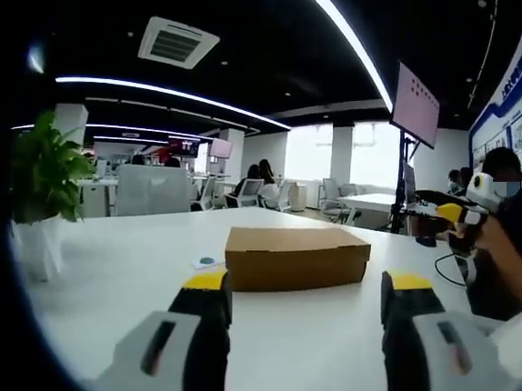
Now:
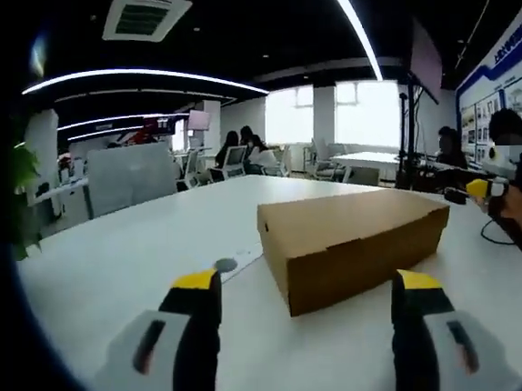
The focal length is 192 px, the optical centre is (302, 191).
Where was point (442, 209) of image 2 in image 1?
[358, 246]
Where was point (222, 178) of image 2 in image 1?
[235, 206]
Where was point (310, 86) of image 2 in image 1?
[330, 126]
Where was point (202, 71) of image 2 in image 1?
[228, 101]
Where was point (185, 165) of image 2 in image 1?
[203, 188]
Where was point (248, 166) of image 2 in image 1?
[259, 198]
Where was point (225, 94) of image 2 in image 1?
[248, 125]
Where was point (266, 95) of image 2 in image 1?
[288, 131]
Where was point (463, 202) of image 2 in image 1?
[433, 244]
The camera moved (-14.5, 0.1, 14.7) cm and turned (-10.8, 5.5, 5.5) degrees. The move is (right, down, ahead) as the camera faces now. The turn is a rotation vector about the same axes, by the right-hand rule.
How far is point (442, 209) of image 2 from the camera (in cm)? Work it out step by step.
Same point in image 1: (358, 246)
Lens distortion: too large to triangulate
Depth by eye ≈ 25.7 cm
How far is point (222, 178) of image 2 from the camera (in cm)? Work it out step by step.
Same point in image 1: (235, 206)
Lens distortion: too large to triangulate
Depth by eye ≈ 274.1 cm
